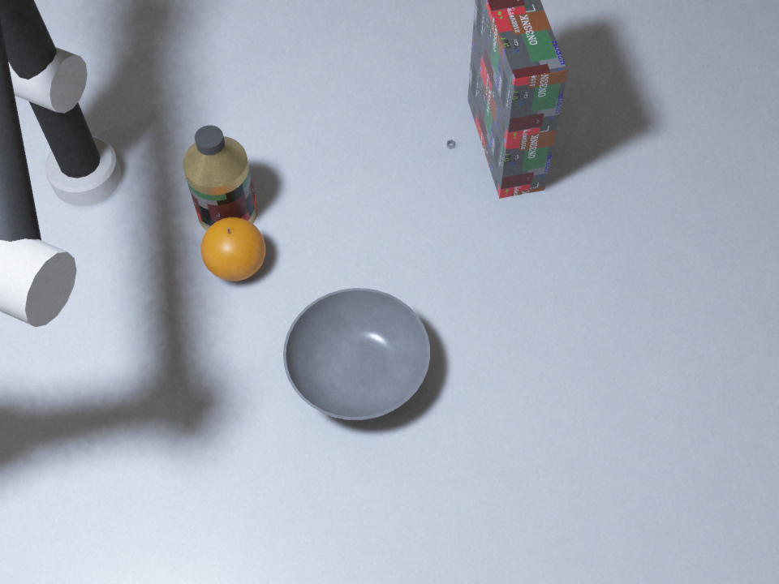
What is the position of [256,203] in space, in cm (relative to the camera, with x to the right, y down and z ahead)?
(-15.3, -10.2, 124.4)

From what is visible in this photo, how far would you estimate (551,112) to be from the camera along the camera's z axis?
114.2 cm

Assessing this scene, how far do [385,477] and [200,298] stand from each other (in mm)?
293

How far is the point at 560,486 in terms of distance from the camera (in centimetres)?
109.1

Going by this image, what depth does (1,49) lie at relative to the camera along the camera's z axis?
0.862m

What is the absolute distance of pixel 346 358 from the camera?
1160mm

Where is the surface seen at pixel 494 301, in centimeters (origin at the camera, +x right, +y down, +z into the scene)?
(11.6, 1.0, 119.7)

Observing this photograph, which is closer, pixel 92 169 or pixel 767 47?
pixel 92 169

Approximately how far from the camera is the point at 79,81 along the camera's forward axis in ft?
3.721

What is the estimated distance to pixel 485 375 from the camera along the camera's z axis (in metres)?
1.152

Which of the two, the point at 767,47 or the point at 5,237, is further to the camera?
the point at 767,47

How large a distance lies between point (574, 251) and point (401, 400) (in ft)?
0.913

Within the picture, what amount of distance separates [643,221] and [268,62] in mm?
506

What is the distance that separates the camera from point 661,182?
1.274 meters

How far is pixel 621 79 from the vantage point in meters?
1.352

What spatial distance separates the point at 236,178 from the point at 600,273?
0.414 m

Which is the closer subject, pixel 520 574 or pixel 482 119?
pixel 520 574
